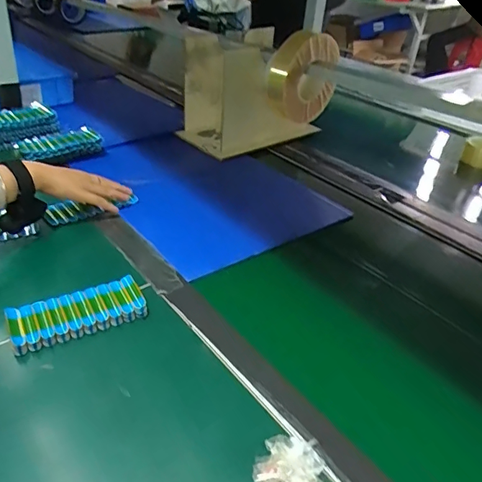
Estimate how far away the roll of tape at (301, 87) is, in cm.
91.4
